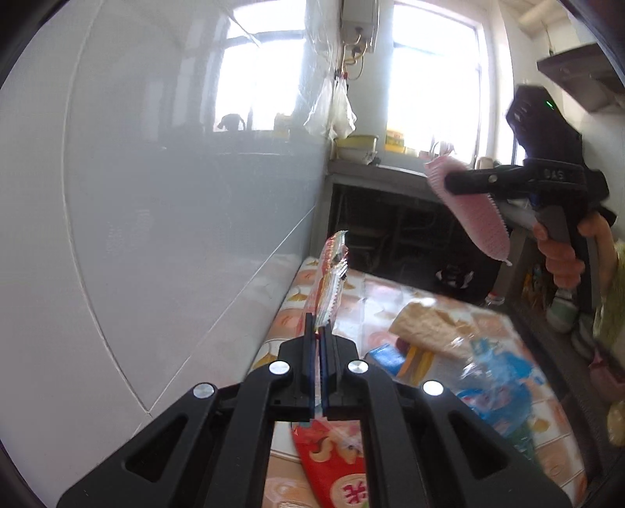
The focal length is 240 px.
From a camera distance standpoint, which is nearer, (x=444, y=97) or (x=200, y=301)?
(x=200, y=301)

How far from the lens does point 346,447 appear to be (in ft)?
0.655

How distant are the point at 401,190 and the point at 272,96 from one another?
0.942 meters

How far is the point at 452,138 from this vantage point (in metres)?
1.391

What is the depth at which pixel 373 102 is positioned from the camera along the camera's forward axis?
1.358 metres

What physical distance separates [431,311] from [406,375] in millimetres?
115

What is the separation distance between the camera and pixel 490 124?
121.5cm

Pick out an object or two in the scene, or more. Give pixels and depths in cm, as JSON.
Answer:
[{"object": "patterned tablecloth", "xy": [375, 301], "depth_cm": 54.8}, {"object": "white wall", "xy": [175, 176], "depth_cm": 13.9}]

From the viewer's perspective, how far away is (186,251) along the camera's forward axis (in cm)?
16.9

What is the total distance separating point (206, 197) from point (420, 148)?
1.729m

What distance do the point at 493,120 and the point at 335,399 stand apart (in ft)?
6.880

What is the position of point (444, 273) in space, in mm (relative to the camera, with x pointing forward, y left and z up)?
(1237, -759, -57)

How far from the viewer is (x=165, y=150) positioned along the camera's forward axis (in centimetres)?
12.1

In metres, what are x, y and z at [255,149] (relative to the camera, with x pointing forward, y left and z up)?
(0.265, 0.069, 0.139)

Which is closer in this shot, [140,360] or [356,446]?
[140,360]

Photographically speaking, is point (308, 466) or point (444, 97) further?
point (444, 97)

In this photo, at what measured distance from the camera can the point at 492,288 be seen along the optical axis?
1.026 metres

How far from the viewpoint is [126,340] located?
10.8cm
